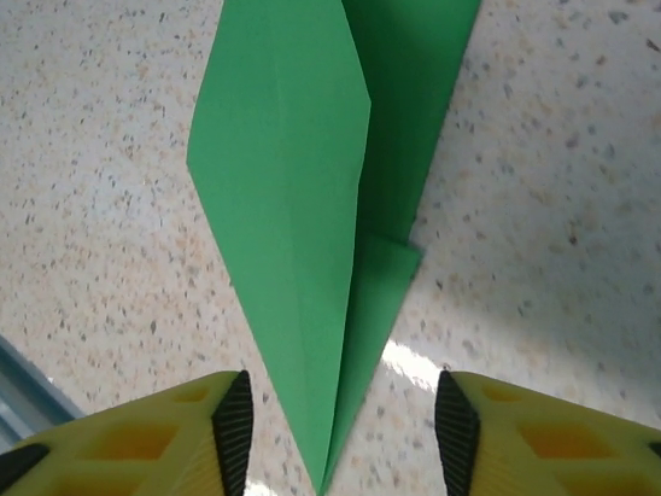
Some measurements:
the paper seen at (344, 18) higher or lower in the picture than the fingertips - Higher
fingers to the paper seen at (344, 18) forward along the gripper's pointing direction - 3.7 inches
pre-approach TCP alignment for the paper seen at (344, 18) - Right 0.0 inches; up 2.5 inches
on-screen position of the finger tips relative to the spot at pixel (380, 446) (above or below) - Above
